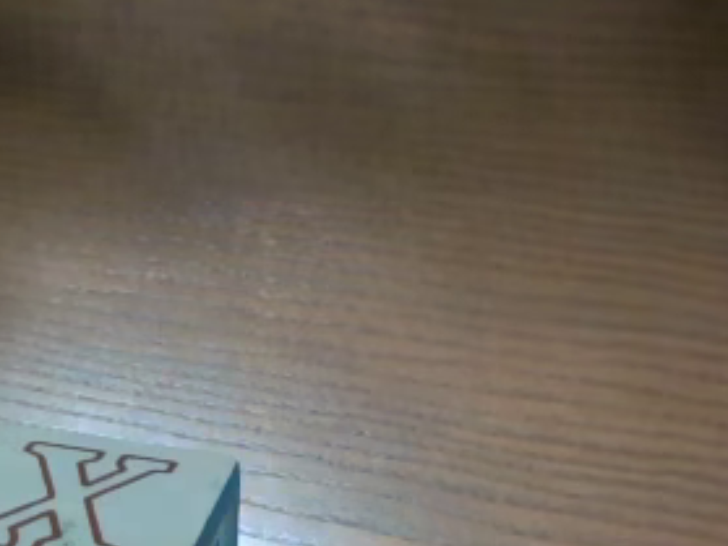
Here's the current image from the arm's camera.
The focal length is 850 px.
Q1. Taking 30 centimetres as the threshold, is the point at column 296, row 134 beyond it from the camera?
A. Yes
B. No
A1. B

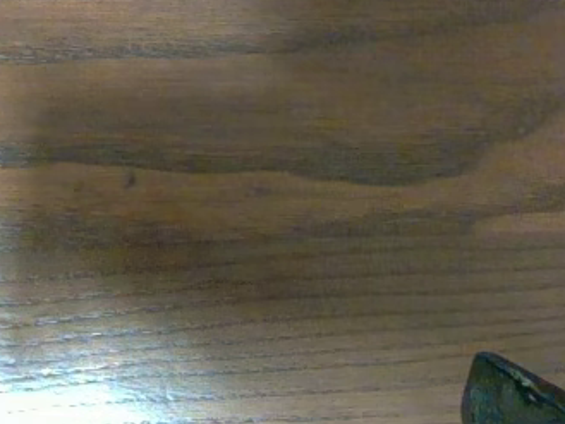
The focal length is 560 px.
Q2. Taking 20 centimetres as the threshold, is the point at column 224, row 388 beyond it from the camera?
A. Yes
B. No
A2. B

